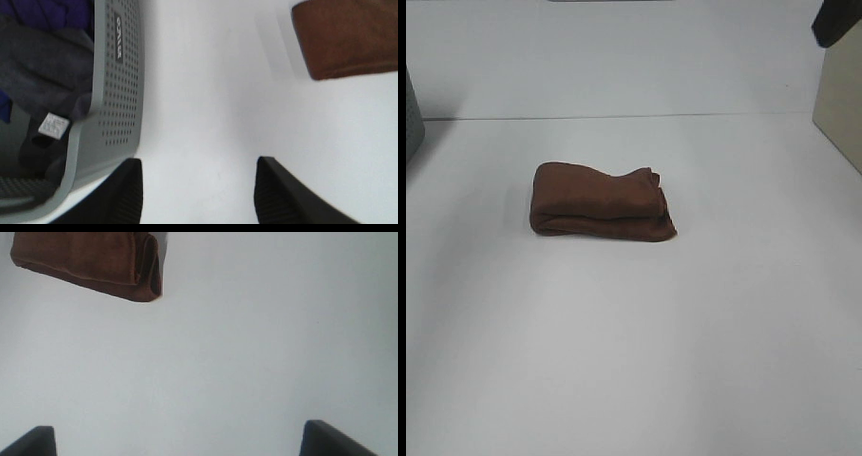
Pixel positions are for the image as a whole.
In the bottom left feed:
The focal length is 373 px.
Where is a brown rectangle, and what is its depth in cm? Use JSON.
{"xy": [87, 243], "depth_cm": 40.3}
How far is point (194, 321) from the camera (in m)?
0.414
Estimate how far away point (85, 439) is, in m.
0.439
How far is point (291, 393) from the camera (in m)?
0.387
